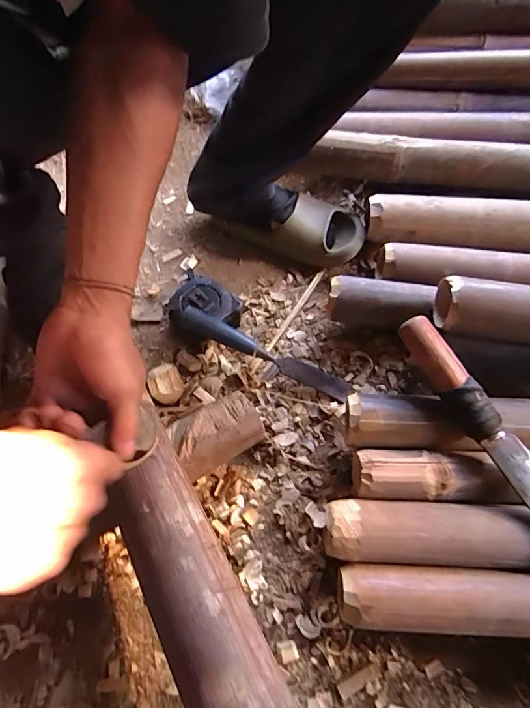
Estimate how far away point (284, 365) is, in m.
0.502
